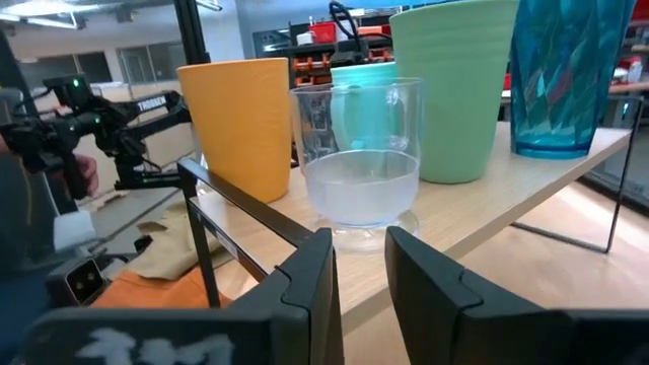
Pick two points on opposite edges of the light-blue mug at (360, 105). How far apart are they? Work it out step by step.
Real size ≈ 2.9 cm
Endpoints: (330, 107), (387, 105)
Size in the image = √((387 - 330)² + (107 - 105)²) = 57 px
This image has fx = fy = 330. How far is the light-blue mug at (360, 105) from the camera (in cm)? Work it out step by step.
Distance from the camera = focal length · real size / size in the image = 330 · 2.9 / 57 = 16.8 cm
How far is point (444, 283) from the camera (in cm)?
6.7
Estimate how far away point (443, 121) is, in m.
0.24
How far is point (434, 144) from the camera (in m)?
0.25
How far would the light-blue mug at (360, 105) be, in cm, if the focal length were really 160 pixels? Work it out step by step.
Distance from the camera = focal length · real size / size in the image = 160 · 2.9 / 57 = 8.1 cm
